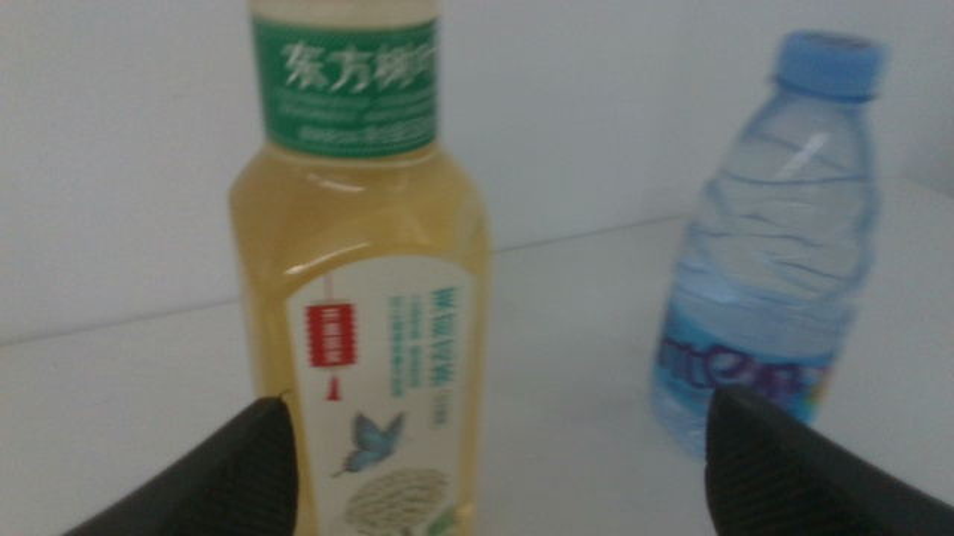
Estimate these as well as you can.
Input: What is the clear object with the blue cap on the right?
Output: Bottle
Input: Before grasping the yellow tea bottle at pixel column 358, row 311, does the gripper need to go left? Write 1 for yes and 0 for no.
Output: 1
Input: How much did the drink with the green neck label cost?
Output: Can't tell from the photo.
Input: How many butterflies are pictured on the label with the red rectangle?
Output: There is one butterfly.
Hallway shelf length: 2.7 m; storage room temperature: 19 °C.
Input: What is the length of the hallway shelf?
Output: 2.7 m
